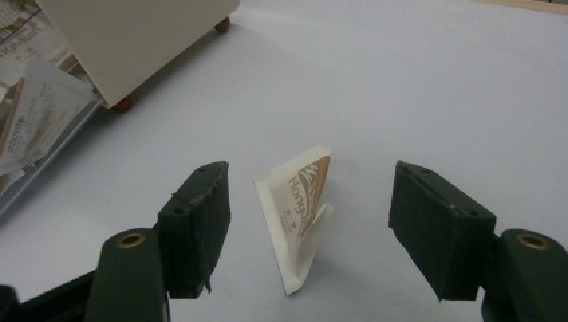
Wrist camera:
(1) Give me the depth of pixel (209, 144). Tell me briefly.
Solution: The depth at pixel (209, 144) is 19.2 cm.
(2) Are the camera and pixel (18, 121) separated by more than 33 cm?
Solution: Nope
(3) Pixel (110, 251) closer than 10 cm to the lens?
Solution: Yep
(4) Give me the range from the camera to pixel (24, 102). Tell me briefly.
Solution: The distance between the lens and pixel (24, 102) is 15.0 cm.
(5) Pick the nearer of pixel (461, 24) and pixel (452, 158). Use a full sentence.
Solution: Looking at pixel (461, 24) and pixel (452, 158), the camera sits closer to pixel (452, 158).
